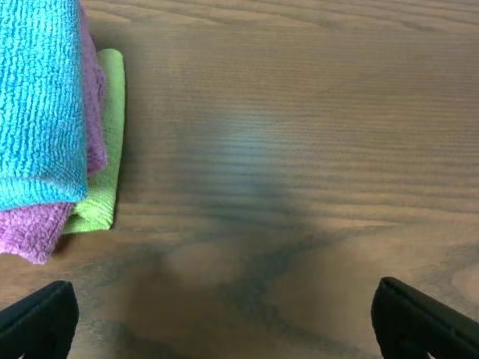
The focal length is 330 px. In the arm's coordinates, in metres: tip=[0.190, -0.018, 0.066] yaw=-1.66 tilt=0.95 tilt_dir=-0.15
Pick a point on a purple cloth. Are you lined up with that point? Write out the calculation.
Purple cloth: pixel (20, 230)
Where the gripper would land, going straight down: (203, 319)
Offset right in the picture ≈ -0.083 m
Offset up in the picture ≈ 0.031 m
Picture right, in the arm's axes = (cos(yaw), sin(yaw)) = (cos(-1.66), sin(-1.66)) = (-0.089, -0.996)
Picture up, in the arm's axes = (-sin(yaw), cos(yaw)) = (0.996, -0.089)
Move = offset right × picture right + offset up × picture up = -0.083 × (-0.089, -0.996) + 0.031 × (0.996, -0.089) = (0.038, 0.080) m
Goal = tip + move = (0.190, -0.018) + (0.038, 0.080) = (0.228, 0.062) m
Length of the move = √(0.038² + 0.080²) = 0.089 m
Lined up (within 0.02 m)? 0.089 ≥ 0.02, so no
